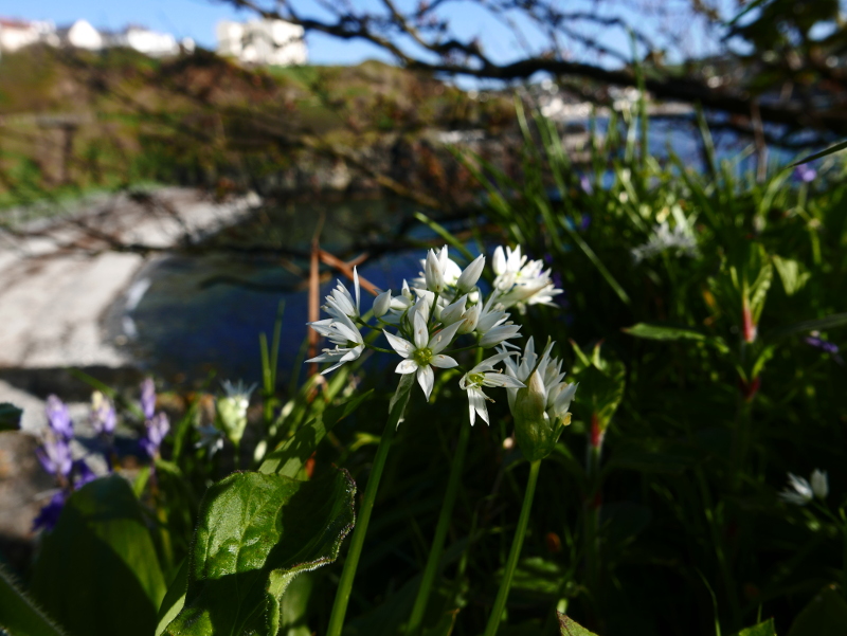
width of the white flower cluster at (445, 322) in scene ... 7 cm.
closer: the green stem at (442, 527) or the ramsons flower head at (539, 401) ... The ramsons flower head.
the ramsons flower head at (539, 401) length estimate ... 3 cm.
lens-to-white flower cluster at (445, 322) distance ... 21 cm.
